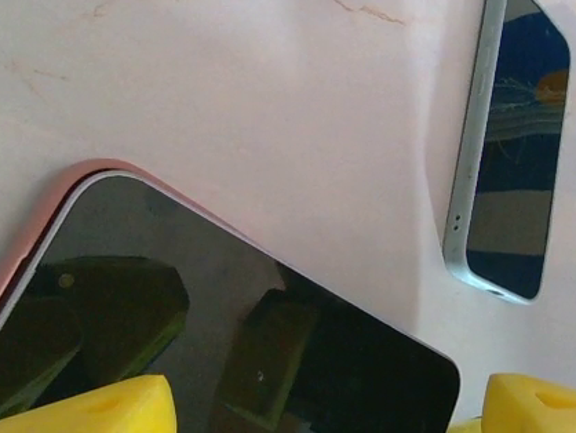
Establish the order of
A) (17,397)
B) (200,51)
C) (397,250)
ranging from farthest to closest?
(397,250) > (200,51) > (17,397)

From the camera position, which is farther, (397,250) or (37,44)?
(397,250)

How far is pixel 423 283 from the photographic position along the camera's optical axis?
0.22m

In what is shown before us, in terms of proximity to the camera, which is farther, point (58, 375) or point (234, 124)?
point (234, 124)

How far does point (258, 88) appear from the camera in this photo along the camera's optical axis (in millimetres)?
169

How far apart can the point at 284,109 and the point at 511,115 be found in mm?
129

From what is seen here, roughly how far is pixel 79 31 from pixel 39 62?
13 mm

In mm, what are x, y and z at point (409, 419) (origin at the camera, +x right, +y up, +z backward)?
(44, -73, -195)

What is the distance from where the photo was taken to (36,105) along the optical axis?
129 millimetres

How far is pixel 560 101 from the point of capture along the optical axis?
279mm

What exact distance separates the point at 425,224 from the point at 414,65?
0.07m

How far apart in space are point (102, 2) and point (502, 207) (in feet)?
0.60

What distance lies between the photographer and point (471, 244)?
0.23 metres

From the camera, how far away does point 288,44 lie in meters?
0.18

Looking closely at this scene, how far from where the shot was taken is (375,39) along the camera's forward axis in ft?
0.67

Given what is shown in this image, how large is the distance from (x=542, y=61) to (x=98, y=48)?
0.22 meters

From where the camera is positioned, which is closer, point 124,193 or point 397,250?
point 124,193

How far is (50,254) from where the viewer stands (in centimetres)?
12.5

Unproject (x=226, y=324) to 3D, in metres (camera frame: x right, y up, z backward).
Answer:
(-0.017, -0.030, -0.151)

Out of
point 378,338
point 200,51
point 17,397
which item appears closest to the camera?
point 17,397

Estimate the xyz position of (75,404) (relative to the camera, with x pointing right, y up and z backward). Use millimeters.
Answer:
(-31, -28, -82)

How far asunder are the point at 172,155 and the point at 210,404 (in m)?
0.07

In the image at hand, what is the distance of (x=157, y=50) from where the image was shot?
0.487 ft
